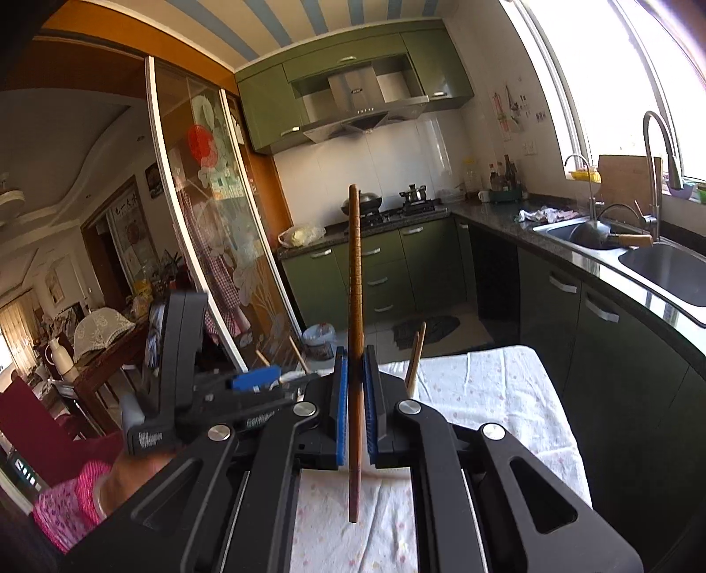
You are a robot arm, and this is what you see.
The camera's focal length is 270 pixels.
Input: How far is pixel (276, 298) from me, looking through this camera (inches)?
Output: 71.7 inches
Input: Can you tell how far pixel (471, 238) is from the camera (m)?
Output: 1.489 meters
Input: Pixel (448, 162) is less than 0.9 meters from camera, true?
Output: No
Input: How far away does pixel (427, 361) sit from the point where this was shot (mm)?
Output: 537 millimeters
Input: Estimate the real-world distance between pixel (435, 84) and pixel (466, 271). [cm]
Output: 144.3 centimeters
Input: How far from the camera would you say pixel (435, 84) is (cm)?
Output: 152.8 centimeters
